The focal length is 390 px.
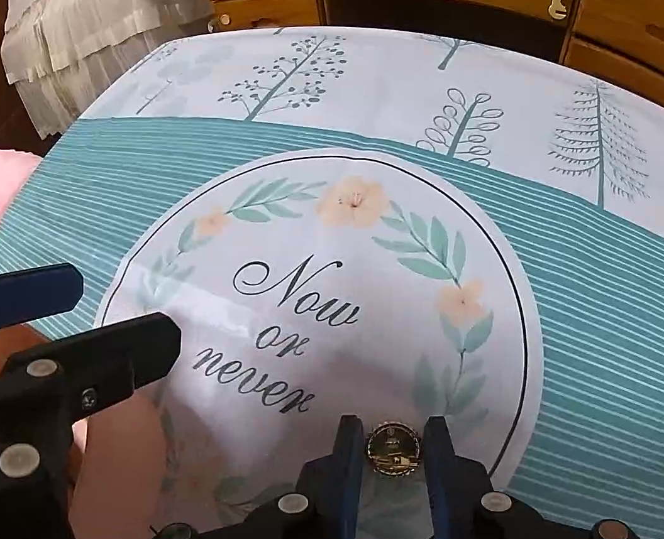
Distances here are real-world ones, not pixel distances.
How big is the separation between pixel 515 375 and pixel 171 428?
13.5 cm

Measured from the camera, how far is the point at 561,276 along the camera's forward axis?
0.140m

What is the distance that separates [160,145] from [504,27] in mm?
644

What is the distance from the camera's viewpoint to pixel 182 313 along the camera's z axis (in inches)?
6.40

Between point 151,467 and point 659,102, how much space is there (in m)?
0.840

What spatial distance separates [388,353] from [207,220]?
115 mm

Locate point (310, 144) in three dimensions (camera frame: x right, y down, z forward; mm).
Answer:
(-13, -69, 206)

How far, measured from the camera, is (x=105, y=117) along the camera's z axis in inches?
11.72

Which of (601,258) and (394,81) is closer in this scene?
(601,258)

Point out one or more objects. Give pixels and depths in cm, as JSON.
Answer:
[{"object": "tray", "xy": [121, 457], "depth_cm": 13.1}, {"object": "round gold brooch", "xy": [393, 449], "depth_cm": 11.6}]

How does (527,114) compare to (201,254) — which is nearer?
(201,254)

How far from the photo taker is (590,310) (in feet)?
0.427

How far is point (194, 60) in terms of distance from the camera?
1.027 feet

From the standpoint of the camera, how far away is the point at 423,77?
22.9cm

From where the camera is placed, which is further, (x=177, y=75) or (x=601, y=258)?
(x=177, y=75)

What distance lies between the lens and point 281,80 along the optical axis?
0.253 m

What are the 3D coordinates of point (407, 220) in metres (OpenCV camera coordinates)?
(0.033, -0.022, 0.167)

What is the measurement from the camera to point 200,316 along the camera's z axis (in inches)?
6.30
